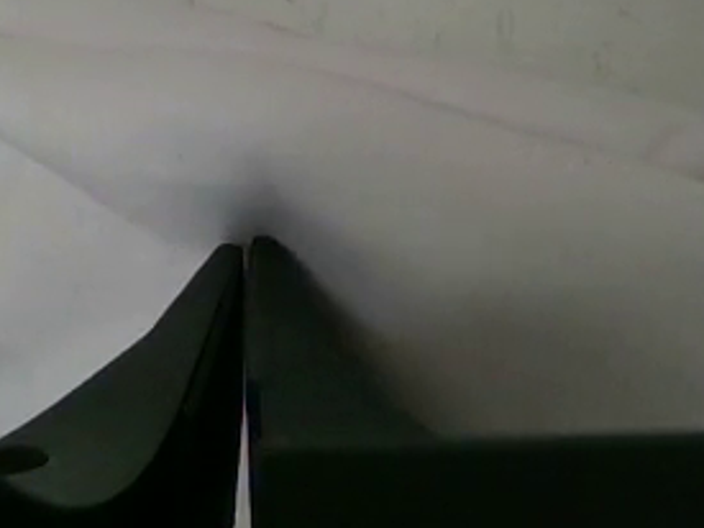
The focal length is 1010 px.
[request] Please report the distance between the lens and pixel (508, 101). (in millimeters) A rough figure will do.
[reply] approximately 130 mm
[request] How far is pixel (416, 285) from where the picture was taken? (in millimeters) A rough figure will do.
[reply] approximately 136 mm
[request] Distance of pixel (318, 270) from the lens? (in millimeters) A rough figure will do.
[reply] approximately 145 mm
